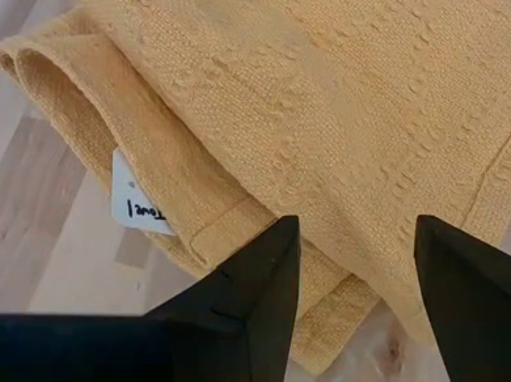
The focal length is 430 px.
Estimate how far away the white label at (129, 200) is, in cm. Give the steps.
True size ~ 1.3 cm
Endpoints: (112, 213), (141, 193)
Size in pixels = sqrt((141 - 112)**2 + (213 - 193)**2) = 35 px
Distance from the camera = focal length * true size / size in pixels = 430 * 1.3 / 35 = 16.0 cm
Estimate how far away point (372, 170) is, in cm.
16.6
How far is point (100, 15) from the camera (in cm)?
18.1
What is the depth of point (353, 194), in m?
0.15
